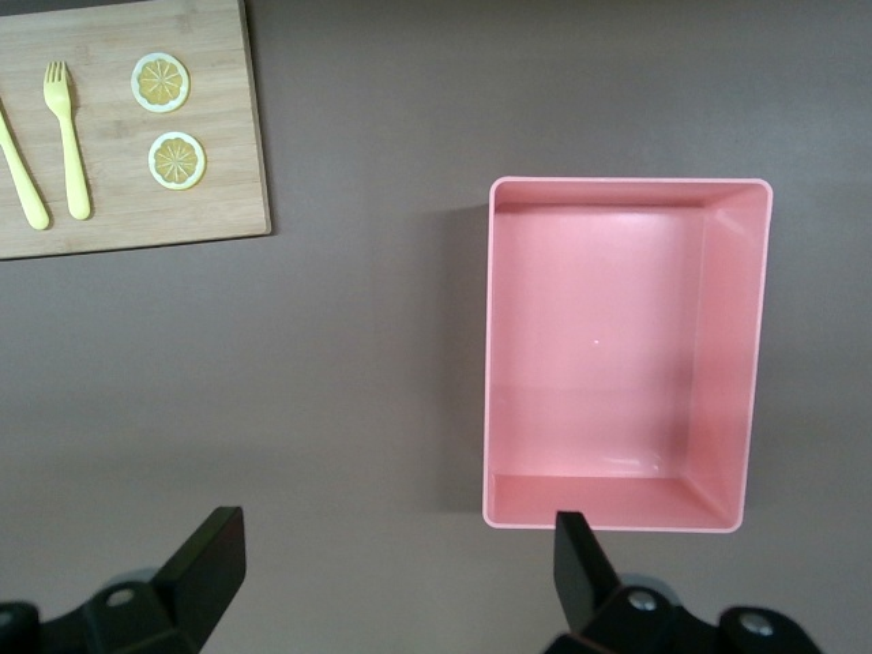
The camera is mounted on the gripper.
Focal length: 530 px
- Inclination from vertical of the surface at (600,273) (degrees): 90
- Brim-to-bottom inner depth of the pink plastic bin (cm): 9.6
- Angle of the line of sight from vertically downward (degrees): 8
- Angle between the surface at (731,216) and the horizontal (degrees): 88
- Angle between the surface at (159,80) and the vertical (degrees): 89
